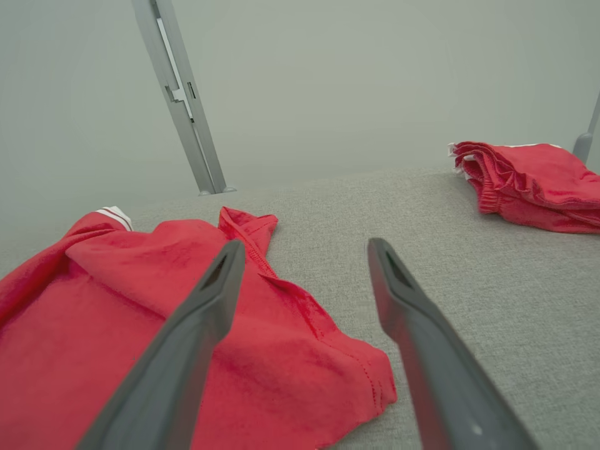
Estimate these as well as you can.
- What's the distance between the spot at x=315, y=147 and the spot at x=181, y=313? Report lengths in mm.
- approximately 723 millimetres
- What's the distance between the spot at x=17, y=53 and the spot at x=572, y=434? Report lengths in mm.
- approximately 1006 millimetres
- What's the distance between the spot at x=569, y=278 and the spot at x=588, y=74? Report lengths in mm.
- approximately 773 millimetres
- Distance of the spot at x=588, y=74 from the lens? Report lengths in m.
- approximately 0.704 metres
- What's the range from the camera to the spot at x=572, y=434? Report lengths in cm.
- approximately 15.2 centimetres
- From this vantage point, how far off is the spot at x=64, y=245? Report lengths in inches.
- approximately 10.4 inches
